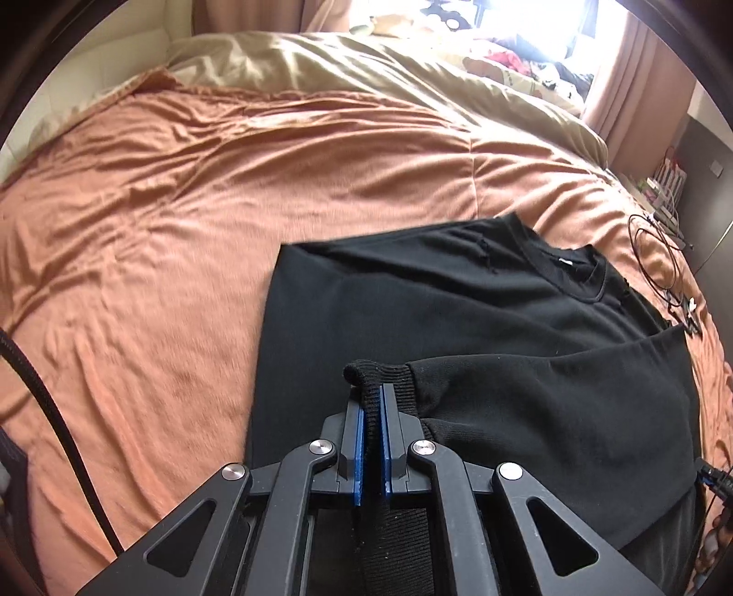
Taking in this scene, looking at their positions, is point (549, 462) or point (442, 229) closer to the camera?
point (549, 462)

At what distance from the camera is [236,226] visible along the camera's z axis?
0.26m

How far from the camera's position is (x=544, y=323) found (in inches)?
8.41

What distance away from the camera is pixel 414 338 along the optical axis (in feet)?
0.64

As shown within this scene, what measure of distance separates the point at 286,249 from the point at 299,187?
12.0 cm

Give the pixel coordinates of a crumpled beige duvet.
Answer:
(367, 69)

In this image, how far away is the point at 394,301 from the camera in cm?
20.8

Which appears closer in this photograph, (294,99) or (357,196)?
(357,196)

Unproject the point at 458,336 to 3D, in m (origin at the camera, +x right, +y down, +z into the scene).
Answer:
(0.067, 0.013, 0.200)

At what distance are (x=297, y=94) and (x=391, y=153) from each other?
11.90 inches

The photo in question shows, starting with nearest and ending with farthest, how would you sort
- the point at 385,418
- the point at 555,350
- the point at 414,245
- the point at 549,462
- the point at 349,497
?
the point at 349,497 < the point at 385,418 < the point at 549,462 < the point at 555,350 < the point at 414,245

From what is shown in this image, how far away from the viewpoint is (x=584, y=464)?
147 mm

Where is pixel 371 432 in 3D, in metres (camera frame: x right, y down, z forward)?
(0.002, 0.047, 0.110)

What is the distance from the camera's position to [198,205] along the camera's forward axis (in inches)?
10.69

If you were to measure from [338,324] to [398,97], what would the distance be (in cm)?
54.4

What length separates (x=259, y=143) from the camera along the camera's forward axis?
31.5 cm

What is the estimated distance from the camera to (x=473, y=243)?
26.2cm

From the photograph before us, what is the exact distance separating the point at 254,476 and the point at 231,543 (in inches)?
1.01
